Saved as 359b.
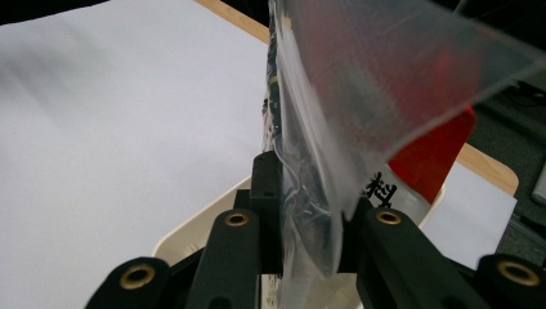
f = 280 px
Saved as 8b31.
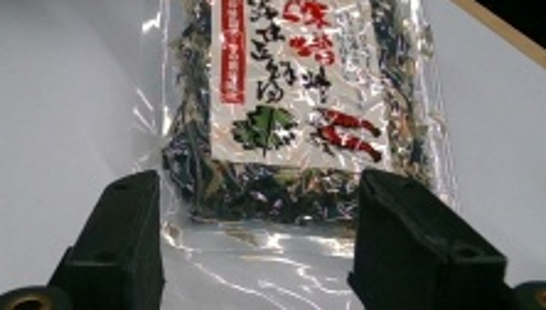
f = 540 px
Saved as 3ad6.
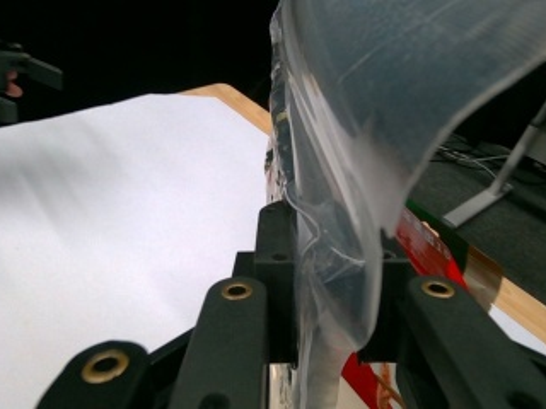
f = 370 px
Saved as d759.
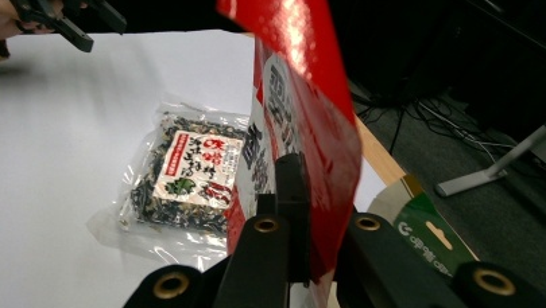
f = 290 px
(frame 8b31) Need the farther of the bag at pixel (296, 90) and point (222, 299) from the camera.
The bag at pixel (296, 90).
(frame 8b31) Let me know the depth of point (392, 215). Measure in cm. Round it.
Roughly 9 cm.
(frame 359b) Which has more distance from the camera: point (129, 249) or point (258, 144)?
Point (258, 144).
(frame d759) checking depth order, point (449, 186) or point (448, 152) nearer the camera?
Point (449, 186).
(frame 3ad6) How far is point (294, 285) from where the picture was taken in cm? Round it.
Roughly 8 cm.
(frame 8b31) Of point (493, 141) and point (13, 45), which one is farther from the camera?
Point (493, 141).
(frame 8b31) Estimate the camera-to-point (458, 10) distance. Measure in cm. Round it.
Roughly 52 cm.
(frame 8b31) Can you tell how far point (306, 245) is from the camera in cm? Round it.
Roughly 27 cm.
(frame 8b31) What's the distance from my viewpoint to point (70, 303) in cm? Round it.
Roughly 7 cm.
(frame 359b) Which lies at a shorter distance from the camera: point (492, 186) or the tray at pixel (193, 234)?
The tray at pixel (193, 234).
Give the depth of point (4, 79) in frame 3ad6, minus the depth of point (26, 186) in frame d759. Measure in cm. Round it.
10 cm.
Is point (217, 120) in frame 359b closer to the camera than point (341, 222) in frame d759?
No.
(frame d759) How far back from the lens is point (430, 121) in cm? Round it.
Roughly 179 cm.
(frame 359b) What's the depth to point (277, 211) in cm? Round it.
Roughly 8 cm.
